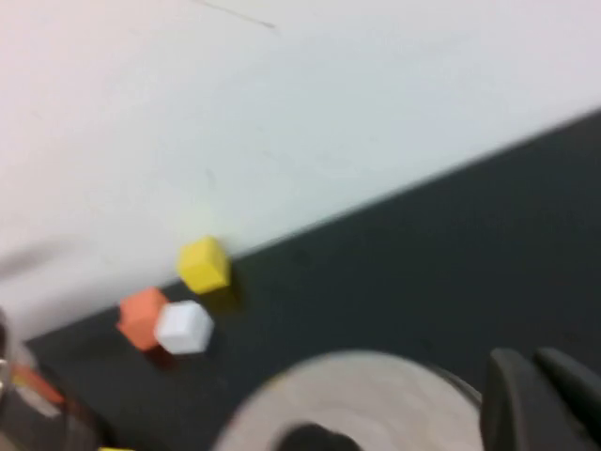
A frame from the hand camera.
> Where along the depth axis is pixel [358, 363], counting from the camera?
about 38.8 centimetres
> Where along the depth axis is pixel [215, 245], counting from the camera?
about 58.3 centimetres
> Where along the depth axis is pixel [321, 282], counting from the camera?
about 52.3 centimetres
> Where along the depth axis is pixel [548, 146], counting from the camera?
about 54.4 centimetres
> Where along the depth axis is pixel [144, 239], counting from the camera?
about 59.5 centimetres
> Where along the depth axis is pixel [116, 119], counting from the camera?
about 51.4 centimetres
